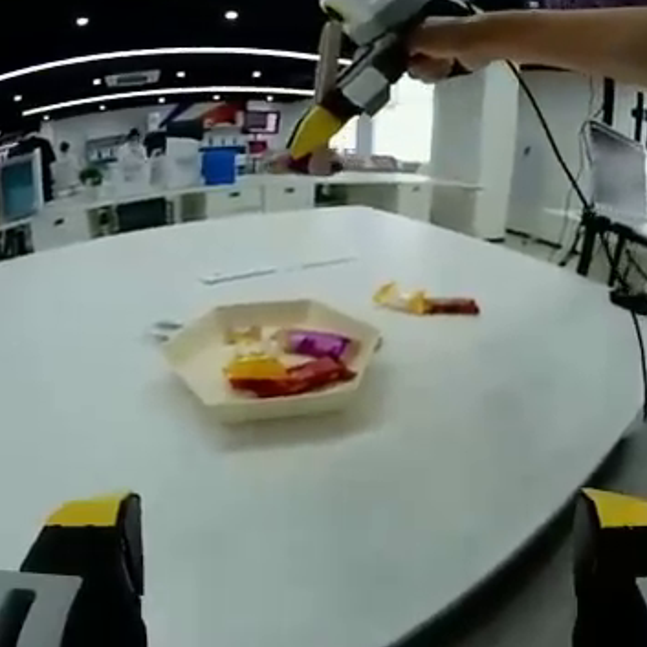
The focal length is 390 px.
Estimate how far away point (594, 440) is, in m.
0.290
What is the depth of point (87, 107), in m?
4.633
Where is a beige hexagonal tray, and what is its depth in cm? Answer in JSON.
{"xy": [198, 352], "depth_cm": 38.0}
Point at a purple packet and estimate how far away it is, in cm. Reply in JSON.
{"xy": [316, 343], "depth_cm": 39.0}
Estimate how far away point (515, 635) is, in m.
0.158
